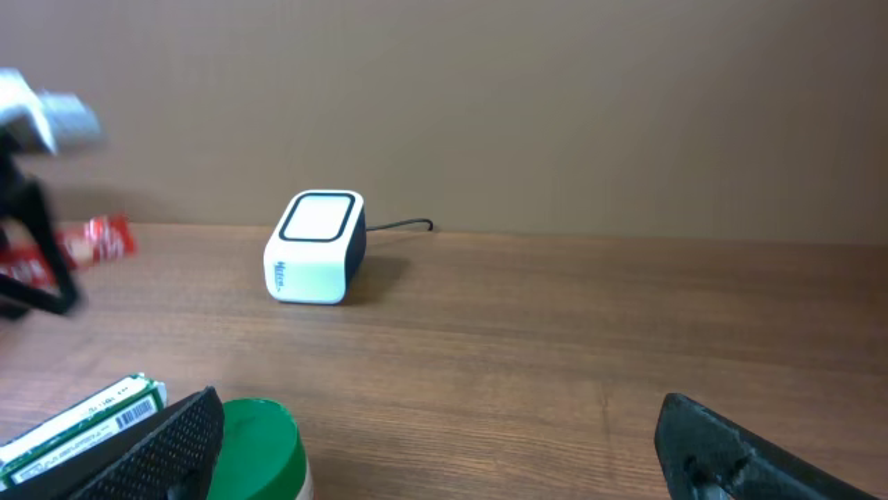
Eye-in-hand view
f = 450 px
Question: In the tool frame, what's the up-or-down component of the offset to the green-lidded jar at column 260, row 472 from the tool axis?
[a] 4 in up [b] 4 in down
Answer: b

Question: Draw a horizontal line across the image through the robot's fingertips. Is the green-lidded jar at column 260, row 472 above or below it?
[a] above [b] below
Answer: b

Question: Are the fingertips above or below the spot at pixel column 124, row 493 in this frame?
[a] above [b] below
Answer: a

